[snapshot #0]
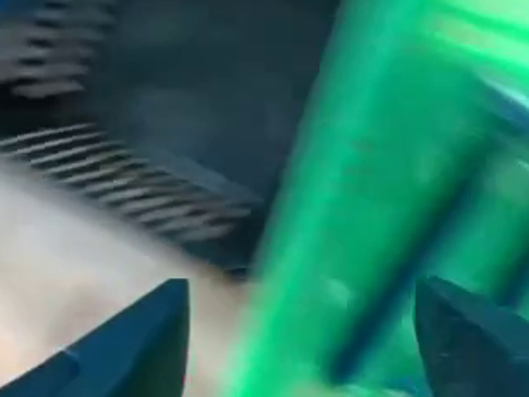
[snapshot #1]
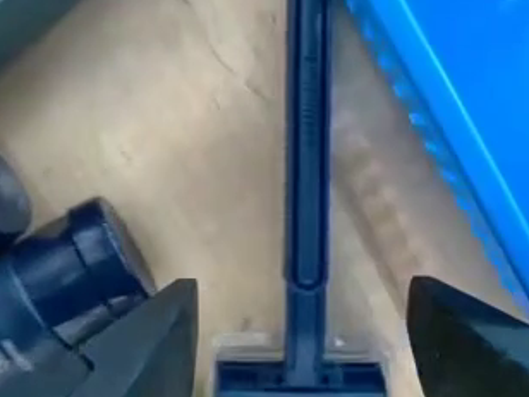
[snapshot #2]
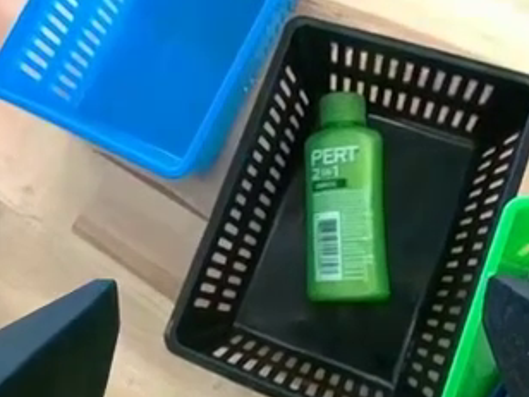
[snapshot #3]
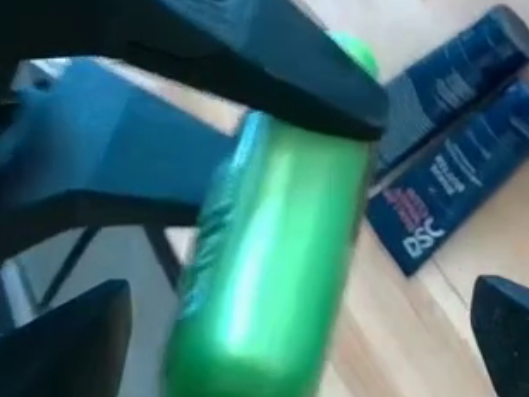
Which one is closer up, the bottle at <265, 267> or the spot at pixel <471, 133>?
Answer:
the bottle at <265, 267>
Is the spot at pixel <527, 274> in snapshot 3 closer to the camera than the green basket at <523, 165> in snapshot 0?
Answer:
no
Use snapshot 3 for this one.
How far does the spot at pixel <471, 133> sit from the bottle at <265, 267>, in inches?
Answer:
6.9 inches
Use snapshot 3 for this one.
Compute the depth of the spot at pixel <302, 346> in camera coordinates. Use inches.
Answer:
3.4 inches
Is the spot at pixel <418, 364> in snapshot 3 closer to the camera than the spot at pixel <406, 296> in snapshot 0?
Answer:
no
